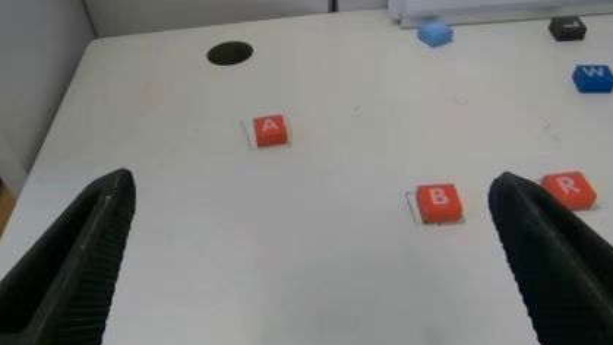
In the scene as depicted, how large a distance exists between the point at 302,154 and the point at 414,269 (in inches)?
6.30

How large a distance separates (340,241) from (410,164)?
11.2cm

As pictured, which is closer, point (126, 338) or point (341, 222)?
point (126, 338)

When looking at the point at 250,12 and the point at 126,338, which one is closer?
the point at 126,338

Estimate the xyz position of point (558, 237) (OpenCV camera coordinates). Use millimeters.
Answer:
(52, 14, 101)

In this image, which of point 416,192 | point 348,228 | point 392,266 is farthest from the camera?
point 416,192

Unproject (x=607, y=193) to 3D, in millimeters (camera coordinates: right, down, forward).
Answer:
(249, 18, 408)

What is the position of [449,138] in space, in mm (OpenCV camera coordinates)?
(136, -32, 465)

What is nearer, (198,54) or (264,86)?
(264,86)

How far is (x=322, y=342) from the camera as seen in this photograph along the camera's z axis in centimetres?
31.5

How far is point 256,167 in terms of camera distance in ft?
1.463

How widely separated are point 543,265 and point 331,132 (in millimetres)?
383

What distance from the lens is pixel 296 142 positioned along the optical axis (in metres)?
0.471

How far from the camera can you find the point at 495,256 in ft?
1.193

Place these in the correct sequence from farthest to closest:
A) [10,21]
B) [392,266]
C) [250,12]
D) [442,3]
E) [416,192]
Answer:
[250,12], [442,3], [10,21], [416,192], [392,266]

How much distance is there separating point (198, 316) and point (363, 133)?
9.57 inches

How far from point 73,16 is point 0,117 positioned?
23.3cm

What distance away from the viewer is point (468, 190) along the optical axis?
41.5 cm

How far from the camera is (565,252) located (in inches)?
3.82

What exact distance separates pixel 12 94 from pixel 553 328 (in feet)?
1.685

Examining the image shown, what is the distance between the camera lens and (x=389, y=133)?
47.5cm

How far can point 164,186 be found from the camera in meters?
0.432

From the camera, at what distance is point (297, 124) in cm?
49.1
